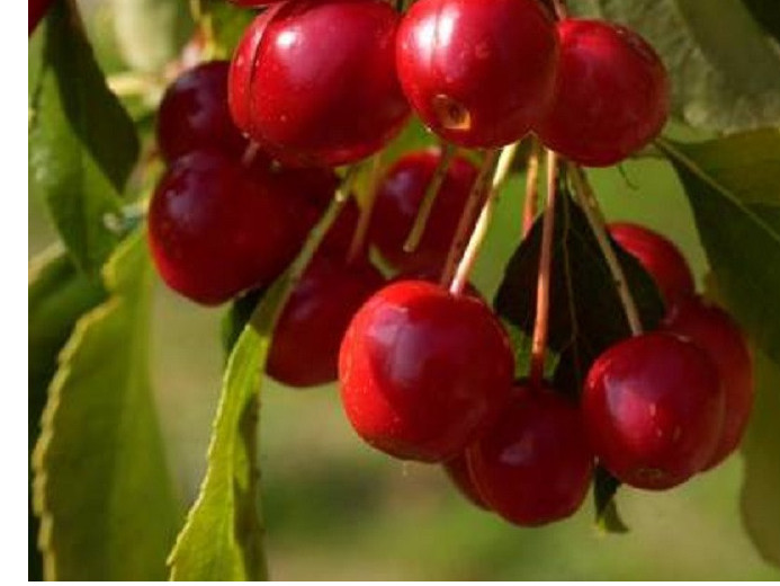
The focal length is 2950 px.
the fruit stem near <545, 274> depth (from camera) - 43.5cm.
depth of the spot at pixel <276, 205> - 45.1cm.
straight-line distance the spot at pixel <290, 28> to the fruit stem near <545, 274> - 5.7cm.
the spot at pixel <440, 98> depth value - 39.4cm.
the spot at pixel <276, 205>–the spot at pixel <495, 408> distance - 5.2cm.
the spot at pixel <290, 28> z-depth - 40.9cm.
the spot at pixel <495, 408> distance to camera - 42.2cm.
